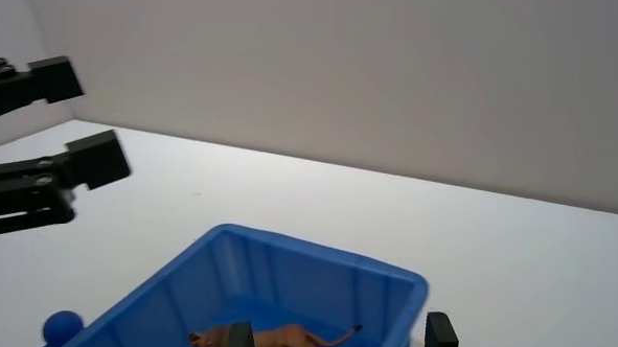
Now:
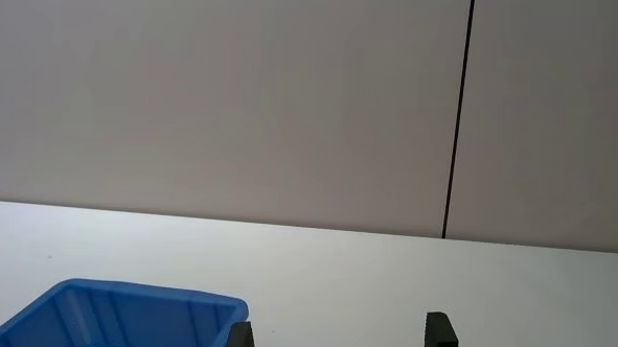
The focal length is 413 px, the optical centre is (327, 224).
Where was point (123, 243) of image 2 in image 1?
[266, 185]
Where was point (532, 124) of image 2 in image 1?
out of view
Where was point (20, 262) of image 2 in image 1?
[170, 196]
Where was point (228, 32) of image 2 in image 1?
out of view
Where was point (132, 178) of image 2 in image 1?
[276, 116]
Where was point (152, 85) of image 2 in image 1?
[309, 9]
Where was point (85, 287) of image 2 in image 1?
[241, 235]
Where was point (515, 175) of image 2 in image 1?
out of view
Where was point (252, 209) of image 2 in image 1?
[404, 160]
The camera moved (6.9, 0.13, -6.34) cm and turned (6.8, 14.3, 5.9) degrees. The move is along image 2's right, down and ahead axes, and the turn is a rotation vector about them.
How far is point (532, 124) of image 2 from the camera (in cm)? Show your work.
Same point in image 1: out of view, so can't triangulate
Depth by eye ≈ 48.2 cm
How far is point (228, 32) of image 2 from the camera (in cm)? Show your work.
Same point in image 1: out of view, so can't triangulate
Depth by eye ≈ 49.7 cm
